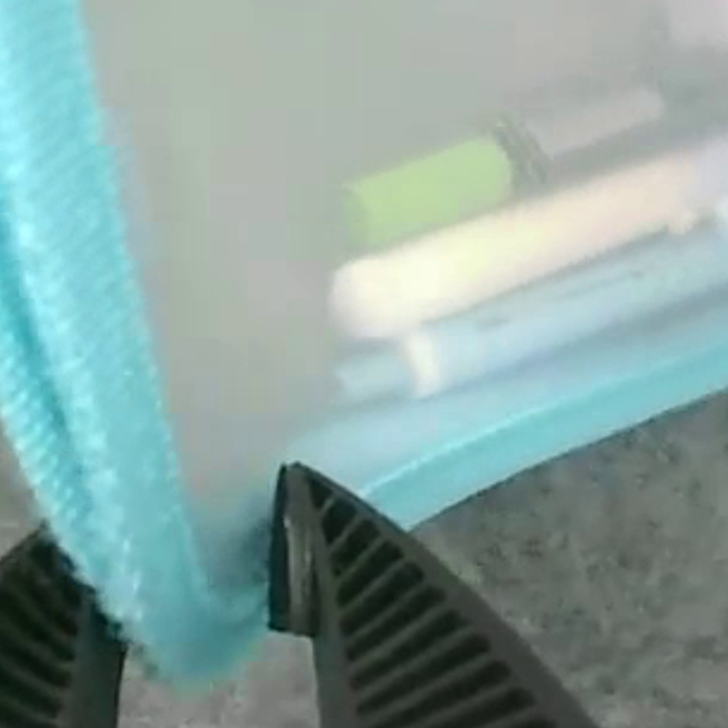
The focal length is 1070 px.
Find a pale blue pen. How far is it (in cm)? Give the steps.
Location: (480, 342)
Endpoints: (609, 262), (630, 320)
Size in the image = √((630 − 609)² + (320 − 262)²) = 62 px
Real size ≈ 1.1 cm
Depth = focal length × real size ÷ size in the image = 1070 × 1.1 ÷ 62 = 19.0 cm
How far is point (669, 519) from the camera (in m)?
0.215
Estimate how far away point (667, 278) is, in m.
0.196
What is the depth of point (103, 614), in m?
0.113
